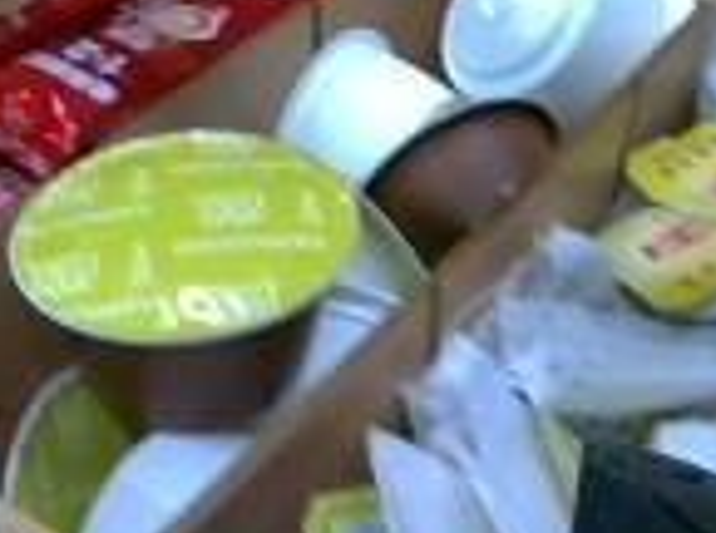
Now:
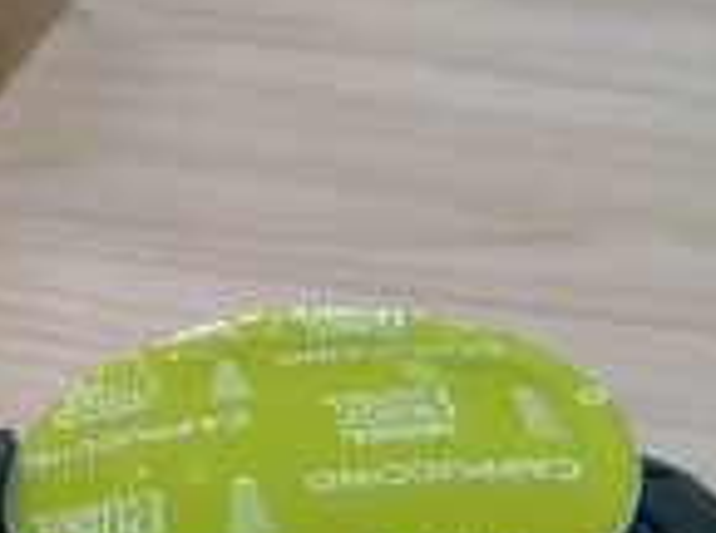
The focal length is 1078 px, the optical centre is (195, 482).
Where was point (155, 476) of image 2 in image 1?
moved
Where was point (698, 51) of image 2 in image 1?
out of view
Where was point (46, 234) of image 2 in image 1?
out of view
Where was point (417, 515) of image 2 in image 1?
moved
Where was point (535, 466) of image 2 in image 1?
moved
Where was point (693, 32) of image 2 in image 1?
out of view
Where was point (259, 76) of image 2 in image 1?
out of view
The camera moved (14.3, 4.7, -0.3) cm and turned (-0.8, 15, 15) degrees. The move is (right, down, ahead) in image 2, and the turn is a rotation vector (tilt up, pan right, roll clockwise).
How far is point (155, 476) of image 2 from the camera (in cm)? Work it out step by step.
Match in image 1: it moved, so can't triangulate
Depth by eye ≈ 8.5 cm
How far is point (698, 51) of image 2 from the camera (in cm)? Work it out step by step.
Match in image 1: out of view, so can't triangulate
Depth by eye ≈ 25.5 cm
